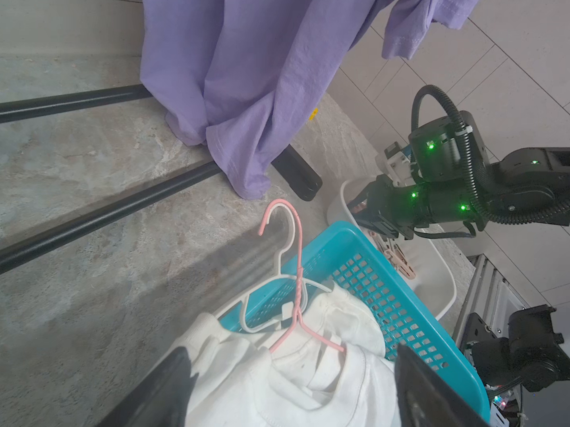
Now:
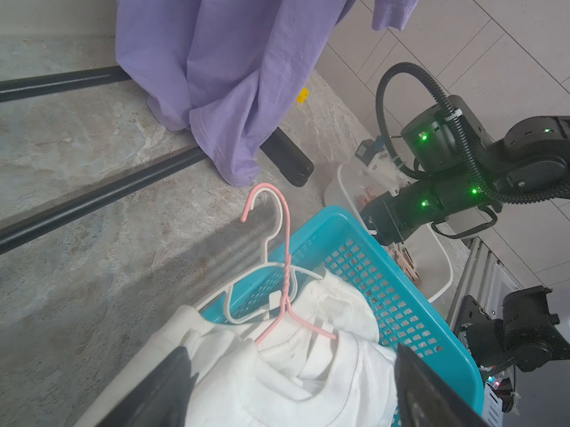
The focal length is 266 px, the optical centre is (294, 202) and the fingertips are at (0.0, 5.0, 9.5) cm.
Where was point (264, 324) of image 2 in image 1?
[276, 334]
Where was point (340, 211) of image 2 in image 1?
[348, 227]
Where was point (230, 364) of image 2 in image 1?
[246, 370]
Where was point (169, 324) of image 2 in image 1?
[191, 330]
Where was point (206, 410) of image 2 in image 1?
[225, 413]
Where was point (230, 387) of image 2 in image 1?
[246, 393]
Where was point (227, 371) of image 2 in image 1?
[244, 377]
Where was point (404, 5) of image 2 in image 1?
[413, 38]
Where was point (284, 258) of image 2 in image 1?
[296, 271]
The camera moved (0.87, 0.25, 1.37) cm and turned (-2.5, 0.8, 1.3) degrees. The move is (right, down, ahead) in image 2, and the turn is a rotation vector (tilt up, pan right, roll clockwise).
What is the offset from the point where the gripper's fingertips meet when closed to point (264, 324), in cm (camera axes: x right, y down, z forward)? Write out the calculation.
Same point in image 1: (276, 334)
Lens distortion: small, but non-square pixels can throw off triangulation
Depth ~ 21.6 cm
Right of the camera ~ -2.4 cm
Down from the camera ~ 9.3 cm
From the fingertips = (right, down, depth) - fingertips = (-2.4, 9.3, 21.6) - (0.0, 5.0, 9.5) = (-2.4, 4.3, 12.1) cm
If I closed now, would that point be between the fingertips? no
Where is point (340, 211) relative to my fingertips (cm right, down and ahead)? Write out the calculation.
Same point in image 1: (348, 227)
Lens distortion: small
Without the rotation = (348, 227) rotated by (2.5, -0.8, -1.3) degrees = (344, 214)
Shift in x = 344 - 340 = 4 px, too small to triangulate
Depth ~ 33.3 cm
Right of the camera = (x - centre x) * depth / focal length = (340 - 294) * 33.3 / 266 = 5.8 cm
Down from the camera = (y - centre y) * depth / focal length = (211 - 202) * 33.3 / 266 = 1.1 cm
From the fingertips = (right, down, depth) - fingertips = (5.8, 1.1, 33.3) - (0.0, 5.0, 9.5) = (5.8, -3.9, 23.8) cm
If I closed now, would that point be between the fingertips? no
